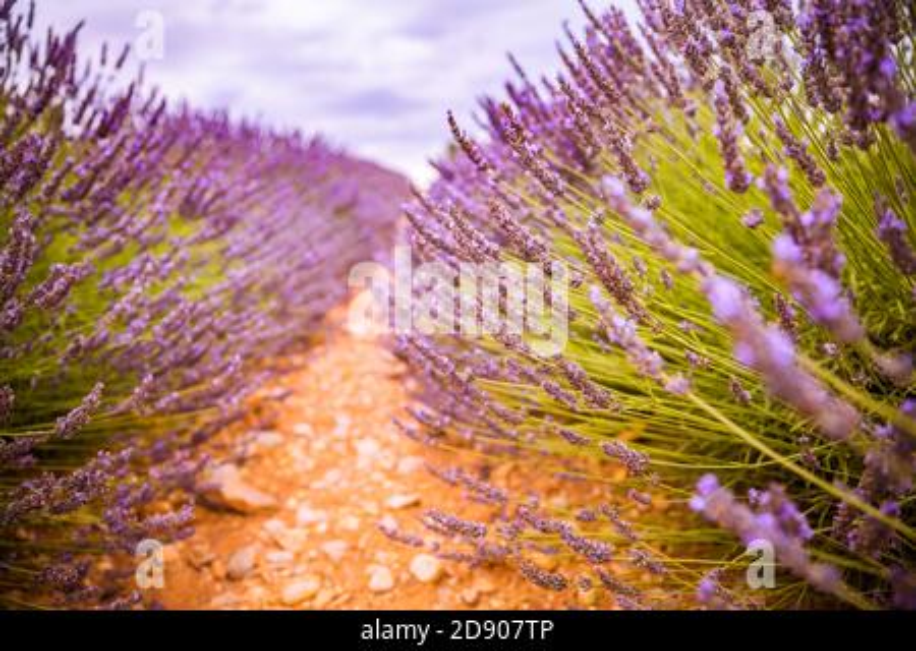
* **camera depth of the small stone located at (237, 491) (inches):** 47
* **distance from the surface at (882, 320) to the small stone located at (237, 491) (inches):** 35
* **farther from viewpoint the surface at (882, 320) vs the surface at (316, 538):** surface at (316, 538)
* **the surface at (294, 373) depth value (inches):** 66
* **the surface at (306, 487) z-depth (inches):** 50
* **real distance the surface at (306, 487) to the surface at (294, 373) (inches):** 17
